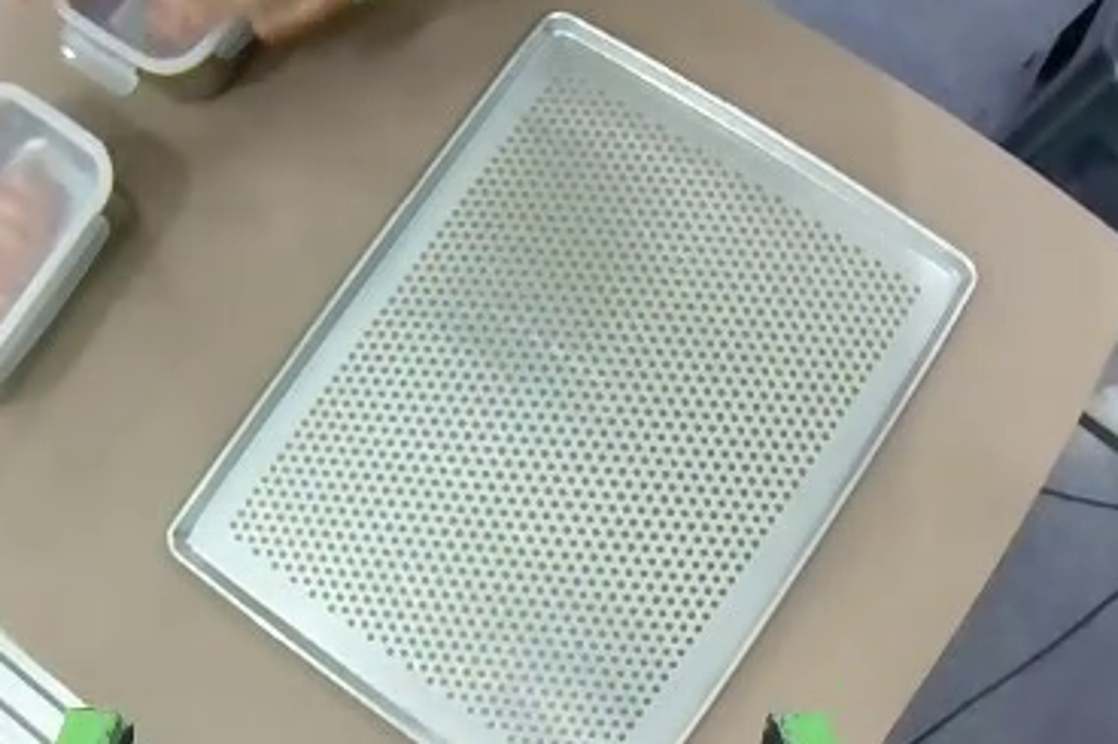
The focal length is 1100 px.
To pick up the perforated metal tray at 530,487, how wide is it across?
12.1 inches.
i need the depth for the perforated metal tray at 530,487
24.3 inches.
